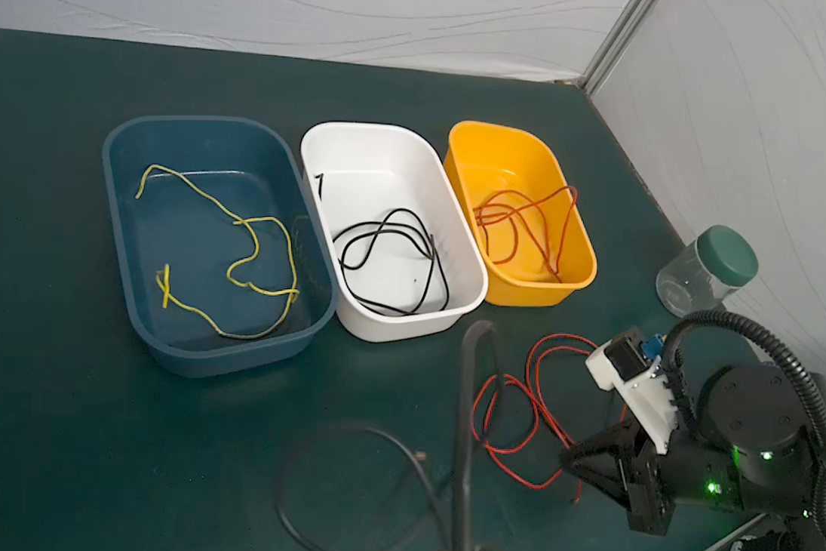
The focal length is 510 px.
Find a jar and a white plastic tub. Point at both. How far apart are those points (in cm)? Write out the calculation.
Jar: pixel (715, 265), depth: about 65.2 cm
White plastic tub: pixel (373, 167), depth: about 63.3 cm
Offset across the image: about 45.0 cm
Depth offset = 65.2 - 63.3 = 1.9 cm
Total distance = sqrt(offset across the image^2 + depth offset^2) = sqrt(45.0^2 + 1.9^2) = 45.0 cm
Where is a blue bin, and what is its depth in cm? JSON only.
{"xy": [228, 155], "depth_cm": 54.2}
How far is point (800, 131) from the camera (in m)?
0.719
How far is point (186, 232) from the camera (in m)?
0.504
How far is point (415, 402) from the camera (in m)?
0.509
